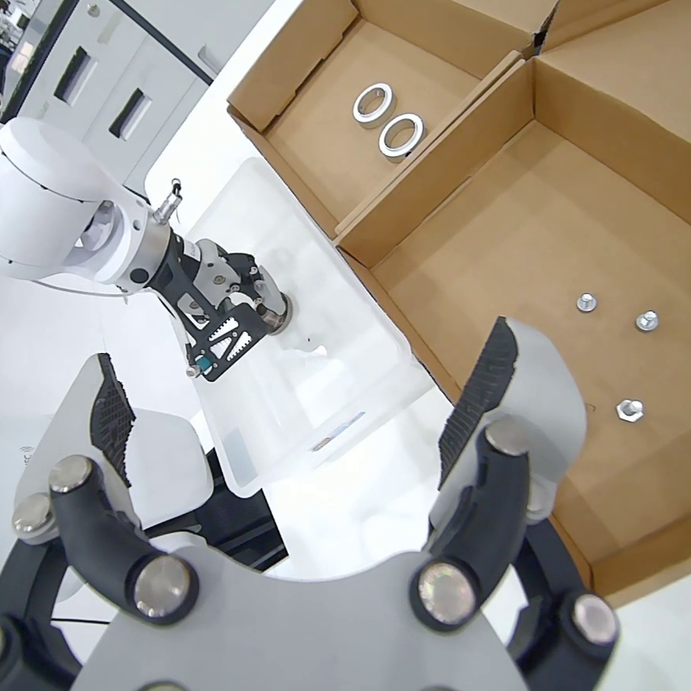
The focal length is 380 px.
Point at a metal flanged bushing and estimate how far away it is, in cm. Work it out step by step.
Location: (416, 124)
Opposite edges: (382, 154), (419, 116)
Apparent size = sqrt((419 - 382)^2 + (154 - 116)^2) = 53 px
True size: about 5.3 cm
Depth = focal length * true size / apparent size = 380 * 5.3 / 53 = 38.0 cm
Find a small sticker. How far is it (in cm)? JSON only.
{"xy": [361, 414], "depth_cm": 32.9}
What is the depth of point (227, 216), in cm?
45.0
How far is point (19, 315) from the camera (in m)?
3.159
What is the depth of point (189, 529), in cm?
50.3
